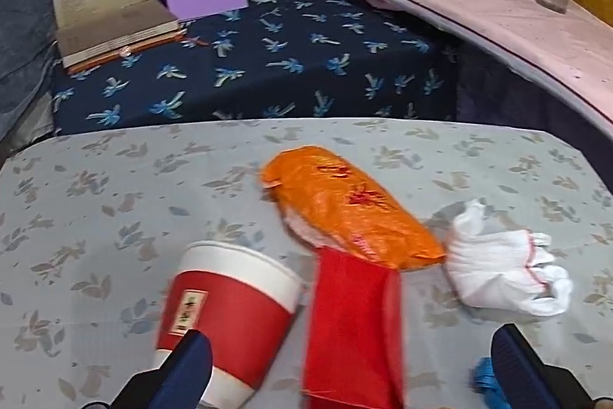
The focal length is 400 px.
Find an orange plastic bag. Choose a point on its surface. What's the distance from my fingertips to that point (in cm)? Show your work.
Where the fingertips would meet: at (347, 322), depth ≈ 13.1 cm
Orange plastic bag: at (331, 204), depth ≈ 26.8 cm
Ahead = object depth - fingertip depth = 26.8 - 13.1 = 13.7 cm
Right of the fingertips ≈ -1.1 cm
Down from the fingertips ≈ -4.5 cm
Distance = √(ahead² + right² + down²) = √(13.7² + (-1.1)² + (-4.5)²) = 14.5 cm
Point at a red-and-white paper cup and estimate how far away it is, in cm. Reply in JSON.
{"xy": [231, 294], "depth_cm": 20.0}
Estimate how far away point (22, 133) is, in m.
0.574
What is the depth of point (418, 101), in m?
0.755
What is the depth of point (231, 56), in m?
0.542
